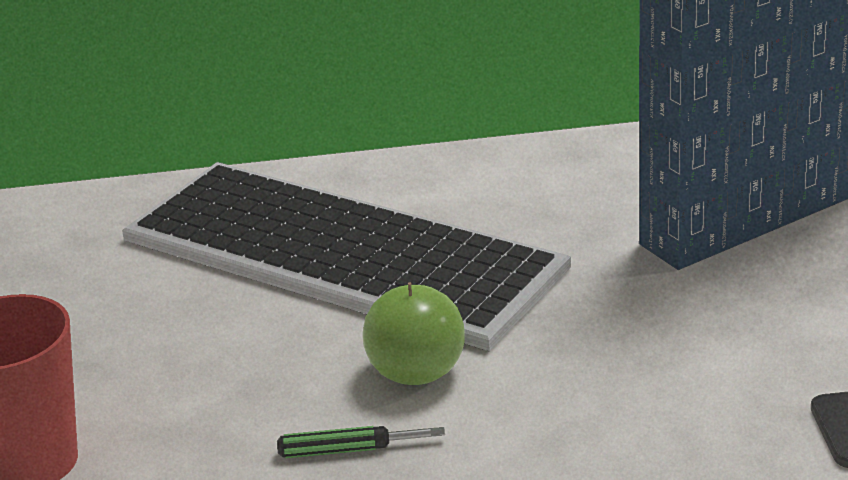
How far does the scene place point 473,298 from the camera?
1.30 metres

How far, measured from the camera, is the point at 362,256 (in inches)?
53.53

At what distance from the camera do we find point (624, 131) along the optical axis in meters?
1.55

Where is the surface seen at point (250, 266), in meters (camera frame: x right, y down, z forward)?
(-0.140, 0.021, 1.365)

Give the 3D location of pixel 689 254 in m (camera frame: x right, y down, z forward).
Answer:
(0.210, 0.011, 1.342)

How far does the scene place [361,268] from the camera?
1.34 meters

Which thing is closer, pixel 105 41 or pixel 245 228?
pixel 245 228

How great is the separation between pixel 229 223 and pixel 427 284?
199 mm

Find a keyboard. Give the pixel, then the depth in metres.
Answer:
(346, 248), 1.372 metres

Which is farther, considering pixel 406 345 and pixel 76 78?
pixel 76 78

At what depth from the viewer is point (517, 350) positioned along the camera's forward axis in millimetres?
1264

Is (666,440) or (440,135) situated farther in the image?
(440,135)

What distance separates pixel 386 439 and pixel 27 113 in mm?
2581

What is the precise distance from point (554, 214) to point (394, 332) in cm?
28.2

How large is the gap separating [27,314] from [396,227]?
1.125 ft

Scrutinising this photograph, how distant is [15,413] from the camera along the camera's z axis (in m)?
1.12

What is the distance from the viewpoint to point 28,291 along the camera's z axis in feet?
4.52

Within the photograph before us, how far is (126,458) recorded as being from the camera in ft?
3.88
